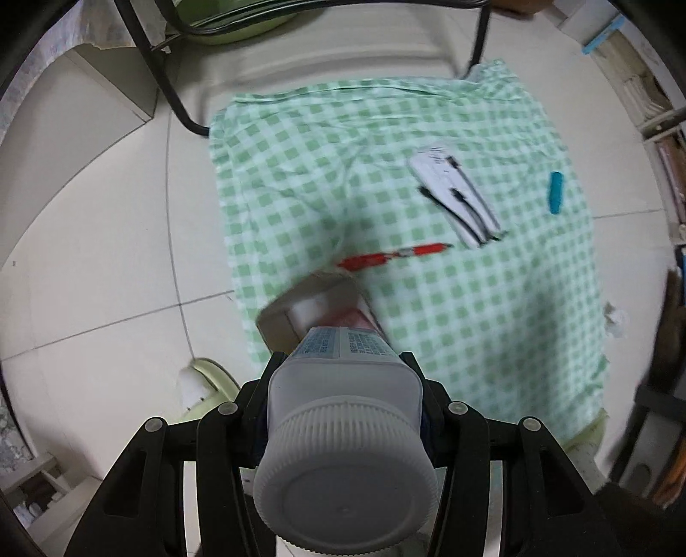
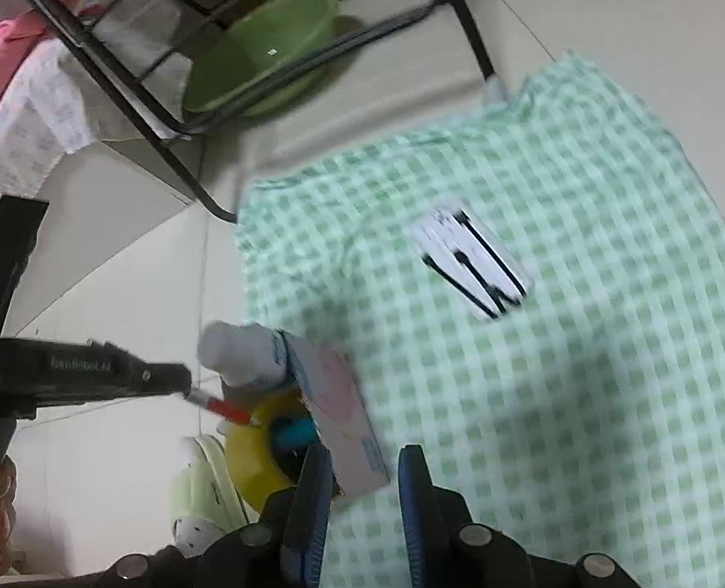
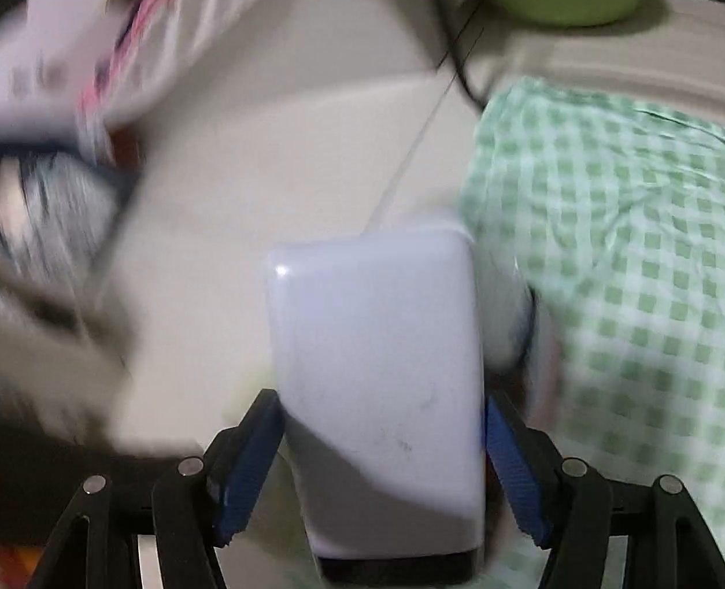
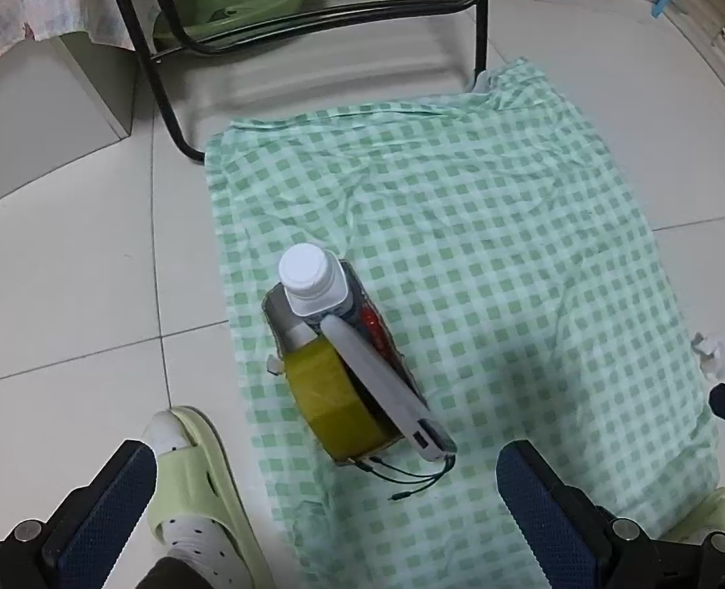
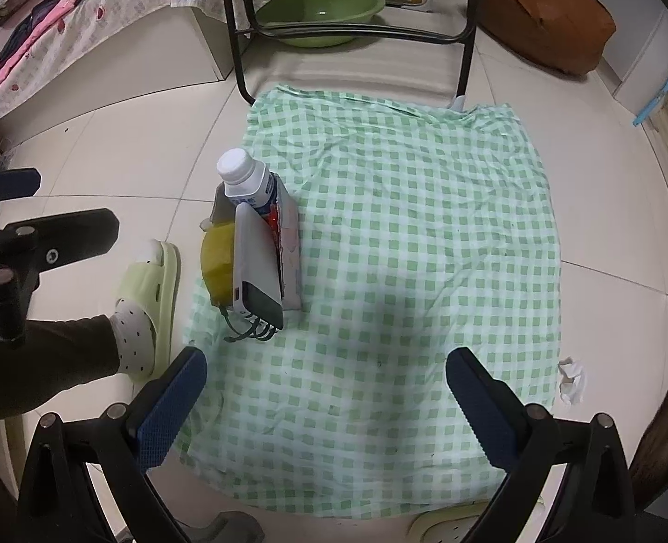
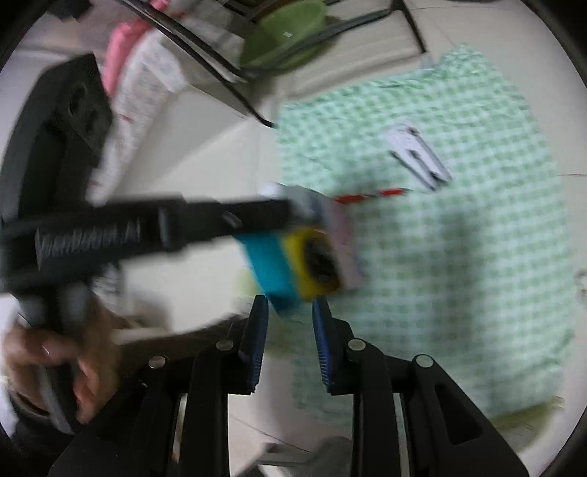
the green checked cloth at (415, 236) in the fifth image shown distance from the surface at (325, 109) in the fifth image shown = 28.9 cm
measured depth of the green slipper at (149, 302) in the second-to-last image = 36.6 cm
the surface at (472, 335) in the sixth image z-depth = 24.9 cm
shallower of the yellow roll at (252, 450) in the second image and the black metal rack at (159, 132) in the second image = the yellow roll
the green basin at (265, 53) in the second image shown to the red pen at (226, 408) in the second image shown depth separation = 43.6 cm
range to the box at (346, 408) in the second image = 38.0 cm
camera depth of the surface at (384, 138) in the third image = 46.8 cm
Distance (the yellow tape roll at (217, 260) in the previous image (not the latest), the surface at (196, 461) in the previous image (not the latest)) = 32.2 cm
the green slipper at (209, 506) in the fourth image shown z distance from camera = 33.5 cm
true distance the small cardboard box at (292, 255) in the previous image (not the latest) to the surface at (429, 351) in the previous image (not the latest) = 23.2 cm
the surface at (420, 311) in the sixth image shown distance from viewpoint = 31.1 cm
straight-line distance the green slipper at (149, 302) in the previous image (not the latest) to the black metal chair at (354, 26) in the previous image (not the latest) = 54.6 cm
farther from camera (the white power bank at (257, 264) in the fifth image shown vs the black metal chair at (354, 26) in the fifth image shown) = the black metal chair
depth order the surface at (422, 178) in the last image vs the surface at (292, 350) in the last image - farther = the surface at (292, 350) in the last image
